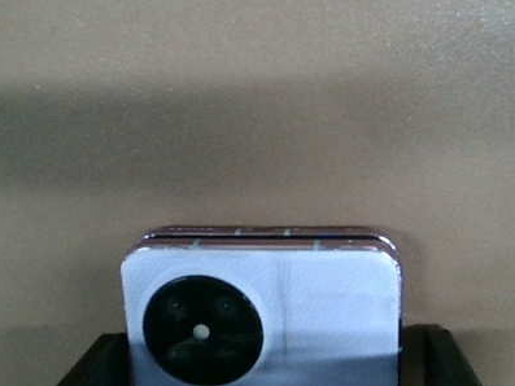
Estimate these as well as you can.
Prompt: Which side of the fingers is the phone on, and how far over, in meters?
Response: Left by 0.001 meters.

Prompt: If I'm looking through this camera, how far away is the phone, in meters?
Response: 0.129 meters.

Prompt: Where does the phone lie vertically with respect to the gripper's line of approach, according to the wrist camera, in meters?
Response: Up by 0.019 meters.

